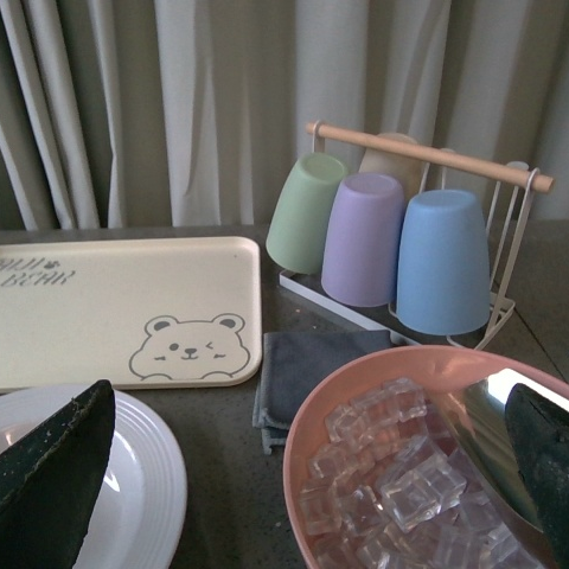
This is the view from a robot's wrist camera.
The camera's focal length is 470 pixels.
1. Which way, and how far, should the hand shift sideways to be centered on the cup rack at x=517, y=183?
Right 0.189 m.
2. How far must I push the gripper forward so the fingertips line up with the cup rack?
0.296 m.
